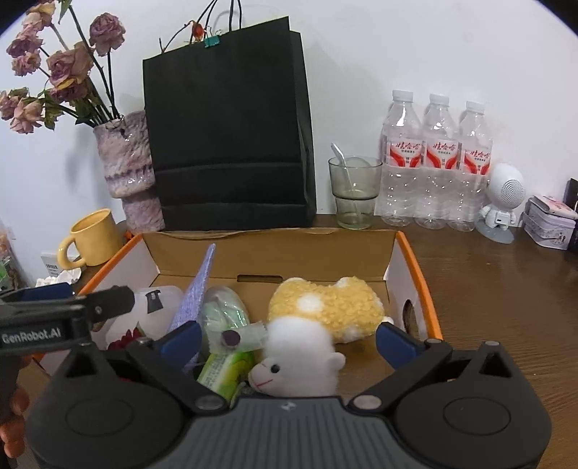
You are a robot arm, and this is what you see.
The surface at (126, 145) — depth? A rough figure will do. Close to 0.37 meters.
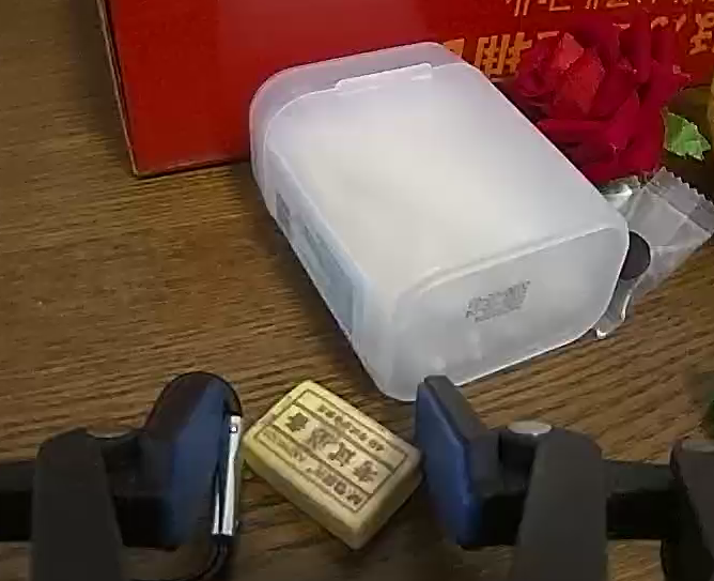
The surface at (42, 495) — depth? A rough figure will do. Close to 0.08 meters.
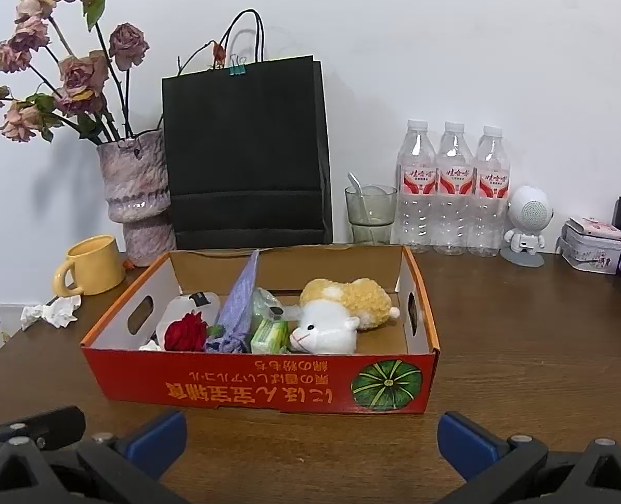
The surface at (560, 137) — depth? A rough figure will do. Close to 0.57 meters.
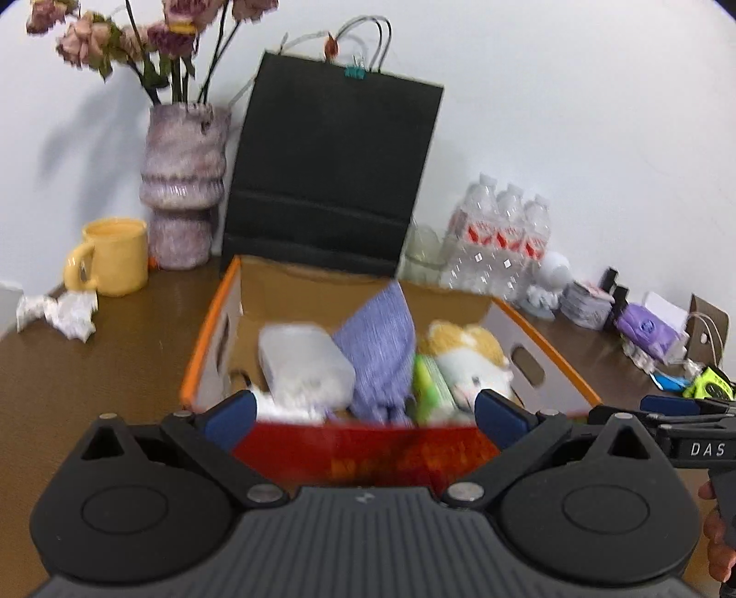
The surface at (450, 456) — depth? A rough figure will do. Close to 0.22 meters.
